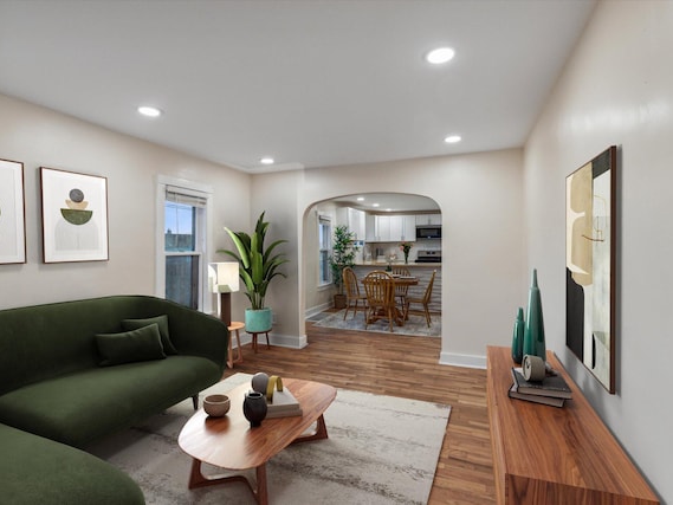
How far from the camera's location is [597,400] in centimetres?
147

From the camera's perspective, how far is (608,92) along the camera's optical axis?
136 cm

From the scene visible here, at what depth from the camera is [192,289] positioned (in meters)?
4.27

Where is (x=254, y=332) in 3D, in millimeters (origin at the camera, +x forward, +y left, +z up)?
(4596, 1045, -1029)

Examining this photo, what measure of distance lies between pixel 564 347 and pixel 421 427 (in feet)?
4.03

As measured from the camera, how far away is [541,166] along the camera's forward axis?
270cm

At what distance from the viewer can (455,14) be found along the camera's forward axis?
162 centimetres

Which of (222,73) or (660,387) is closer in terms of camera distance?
(660,387)

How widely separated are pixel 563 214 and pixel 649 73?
1.04 metres

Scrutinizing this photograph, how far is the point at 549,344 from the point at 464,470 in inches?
38.7

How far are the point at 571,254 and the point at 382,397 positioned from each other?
2.09 meters

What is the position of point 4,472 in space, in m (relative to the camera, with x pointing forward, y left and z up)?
(1.43, 1.32, -0.87)

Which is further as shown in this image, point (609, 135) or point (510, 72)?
point (510, 72)

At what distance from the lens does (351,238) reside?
867 cm

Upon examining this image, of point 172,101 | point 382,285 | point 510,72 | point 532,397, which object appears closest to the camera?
point 532,397

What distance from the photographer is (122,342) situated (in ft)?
9.01

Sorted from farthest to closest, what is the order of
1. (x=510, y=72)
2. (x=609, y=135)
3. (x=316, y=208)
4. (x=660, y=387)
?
(x=316, y=208)
(x=510, y=72)
(x=609, y=135)
(x=660, y=387)

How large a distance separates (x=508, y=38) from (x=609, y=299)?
4.45 ft

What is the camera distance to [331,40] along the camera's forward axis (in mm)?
1832

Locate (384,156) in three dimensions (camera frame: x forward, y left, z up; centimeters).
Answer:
(420, -57, 113)

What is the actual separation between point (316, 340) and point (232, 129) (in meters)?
3.24

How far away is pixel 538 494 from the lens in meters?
1.04

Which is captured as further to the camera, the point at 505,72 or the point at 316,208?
the point at 316,208
